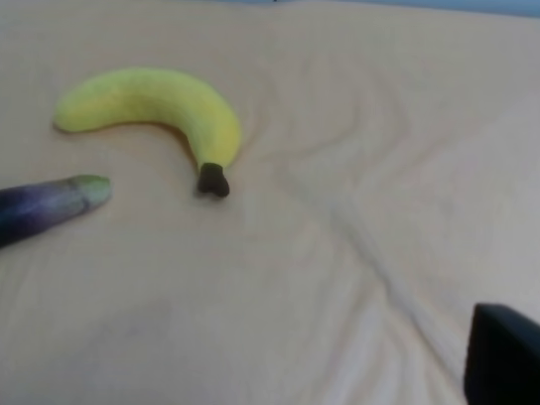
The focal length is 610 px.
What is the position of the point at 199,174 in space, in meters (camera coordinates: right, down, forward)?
(-0.060, -0.024, 0.513)

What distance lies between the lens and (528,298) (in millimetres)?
430

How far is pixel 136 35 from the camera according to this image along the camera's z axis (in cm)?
64.0

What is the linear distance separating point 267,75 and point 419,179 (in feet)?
0.61

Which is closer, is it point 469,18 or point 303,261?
point 303,261

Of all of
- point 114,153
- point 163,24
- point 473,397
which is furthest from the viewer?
point 163,24

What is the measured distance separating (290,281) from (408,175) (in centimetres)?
14.4

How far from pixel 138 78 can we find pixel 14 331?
22.9 cm

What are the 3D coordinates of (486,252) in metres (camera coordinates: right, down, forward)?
(0.163, 0.038, 0.456)

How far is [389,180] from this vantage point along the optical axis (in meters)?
0.51

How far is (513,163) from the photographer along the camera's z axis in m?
0.51

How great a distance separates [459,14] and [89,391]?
1.689 ft

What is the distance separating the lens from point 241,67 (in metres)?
0.60

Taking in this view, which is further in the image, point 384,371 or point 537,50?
point 537,50

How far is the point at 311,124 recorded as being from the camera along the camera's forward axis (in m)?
0.55

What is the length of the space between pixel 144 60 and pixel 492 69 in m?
0.34

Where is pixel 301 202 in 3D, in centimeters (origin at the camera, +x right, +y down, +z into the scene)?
(2.5, 0.0, 49.1)

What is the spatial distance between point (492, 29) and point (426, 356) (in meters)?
0.38

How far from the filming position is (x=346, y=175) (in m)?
0.51

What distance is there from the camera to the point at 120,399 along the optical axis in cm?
39.1

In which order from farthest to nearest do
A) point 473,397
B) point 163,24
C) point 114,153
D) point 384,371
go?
point 163,24, point 114,153, point 384,371, point 473,397

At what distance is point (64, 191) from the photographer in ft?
1.56

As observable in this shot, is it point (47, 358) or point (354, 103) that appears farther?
point (354, 103)
